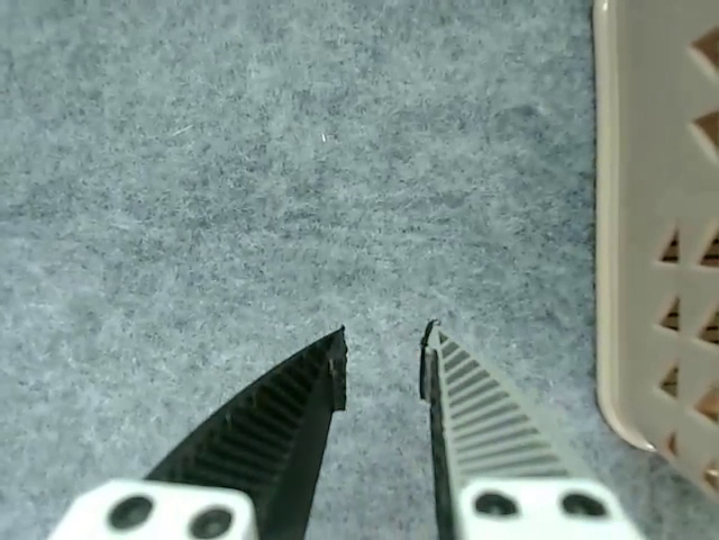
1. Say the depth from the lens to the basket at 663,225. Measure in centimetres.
Maybe 12.6 cm.
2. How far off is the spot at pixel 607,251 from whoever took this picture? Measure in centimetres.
It's roughly 15.0 cm from the lens.
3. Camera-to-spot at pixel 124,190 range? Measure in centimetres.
Around 16.0 cm.
